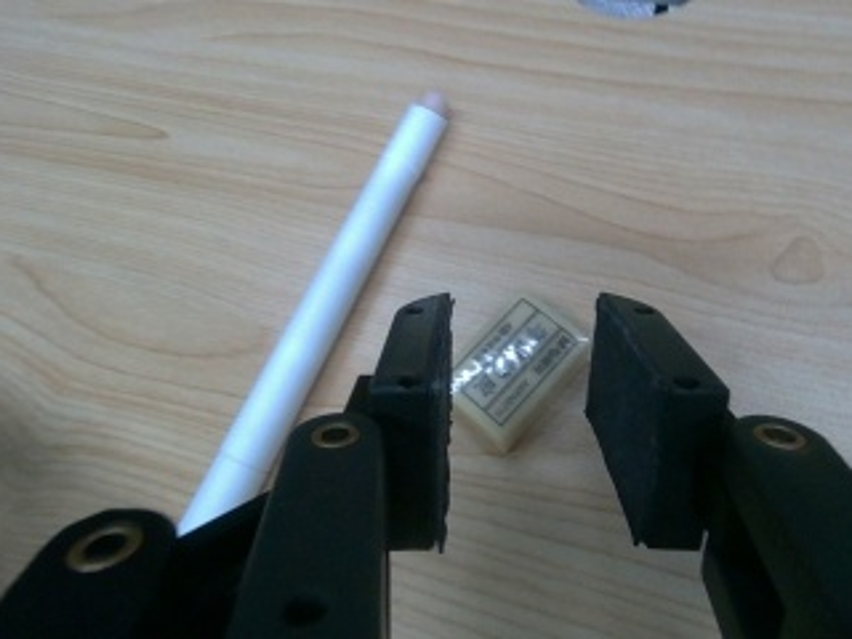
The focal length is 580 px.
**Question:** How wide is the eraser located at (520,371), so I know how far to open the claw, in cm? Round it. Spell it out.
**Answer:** Two centimetres.

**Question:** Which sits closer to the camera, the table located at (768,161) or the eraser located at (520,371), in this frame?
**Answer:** The eraser.

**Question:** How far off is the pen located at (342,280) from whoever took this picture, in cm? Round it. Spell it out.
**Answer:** Fifteen centimetres.

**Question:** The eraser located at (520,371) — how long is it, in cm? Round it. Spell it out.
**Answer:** Three centimetres.

